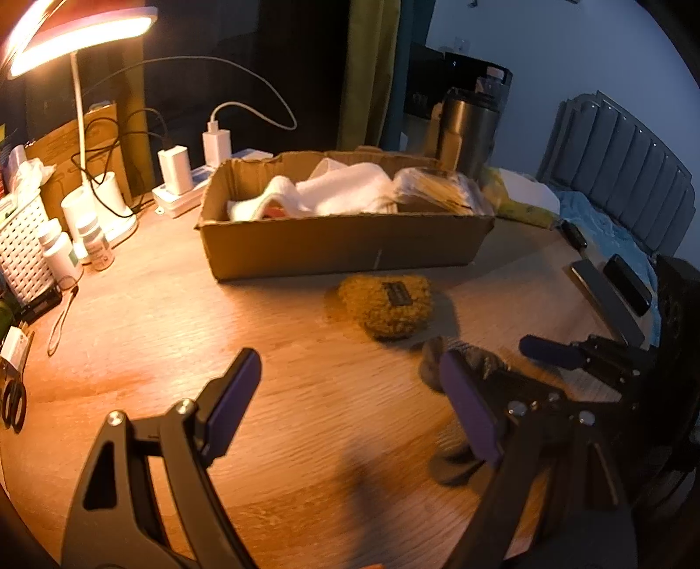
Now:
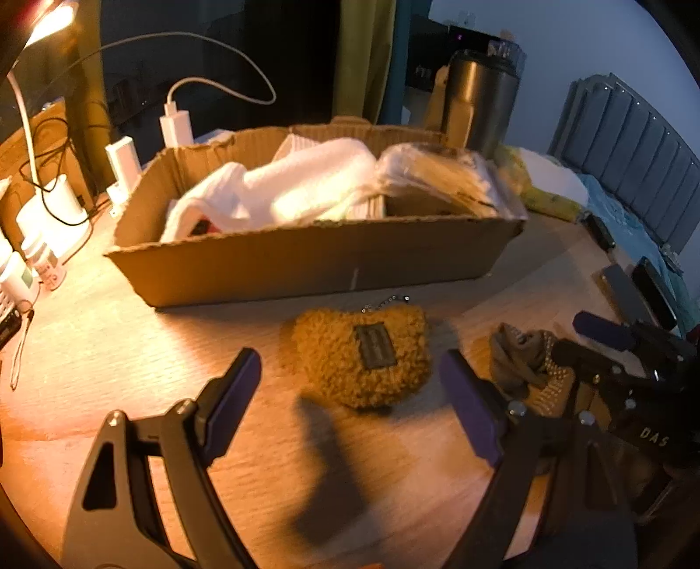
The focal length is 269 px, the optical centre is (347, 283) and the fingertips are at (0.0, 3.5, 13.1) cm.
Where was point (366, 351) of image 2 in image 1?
[392, 296]
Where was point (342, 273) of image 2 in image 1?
[370, 253]
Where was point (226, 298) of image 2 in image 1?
[282, 271]
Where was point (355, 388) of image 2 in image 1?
[386, 317]
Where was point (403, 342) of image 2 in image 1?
[415, 292]
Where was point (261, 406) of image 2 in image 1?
[315, 343]
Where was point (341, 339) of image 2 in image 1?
[375, 288]
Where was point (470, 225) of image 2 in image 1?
[455, 220]
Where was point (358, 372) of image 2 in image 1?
[388, 307]
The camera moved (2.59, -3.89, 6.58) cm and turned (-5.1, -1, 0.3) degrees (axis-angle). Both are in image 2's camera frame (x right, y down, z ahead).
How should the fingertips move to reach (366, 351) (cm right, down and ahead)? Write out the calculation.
Match in image 1: (392, 296)
Lens distortion: small
Without the rotation = (392, 296) rotated by (5.1, 1, -0.3) degrees = (397, 272)
Disparity in y = 272 - 351 = -79 px
Pixels from centre = 272 - 283 = -11 px
Depth = (focal length * move down - pixels from centre * move ahead) / disparity = (269 * (-3.89) - (-11) * 6.58) / (-79) = (-1046.41 - (-72.38)) / (-79) = -974.03 / (-79) = 12.3 cm
Right of the camera = (x - centre x) * depth / focal length = (366 - 347) * 12.3 / 269 = 0.9 cm
Down from the camera = (y - centre y) * depth / focal length = (351 - 283) * 12.3 / 269 = 3.1 cm
From the fingertips = (right, down, depth) - fingertips = (0.9, 3.1, 12.3) - (0.0, 3.5, 13.1) = (0.9, -0.4, -0.8) cm
Between the fingers? yes
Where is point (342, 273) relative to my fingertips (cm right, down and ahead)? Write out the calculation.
Match in image 1: (370, 253)
Lens distortion: small
Without the rotation = (370, 253) rotated by (5.1, 1, -0.3) degrees = (375, 228)
Disparity in y = 228 - 273 = -45 px
Pixels from centre = 228 - 283 = -55 px
Depth = (focal length * move down - pixels from centre * move ahead) / disparity = (269 * (-3.89) - (-55) * 6.58) / (-45) = (-1046.41 - (-361.9)) / (-45) = -684.51 / (-45) = 15.2 cm
Right of the camera = (x - centre x) * depth / focal length = (342 - 347) * 15.2 / 269 = -0.3 cm
Down from the camera = (y - centre y) * depth / focal length = (273 - 283) * 15.2 / 269 = -0.6 cm
From the fingertips = (right, down, depth) - fingertips = (-0.3, -0.6, 15.2) - (0.0, 3.5, 13.1) = (-0.3, -4.1, 2.1) cm
Between the fingers? no
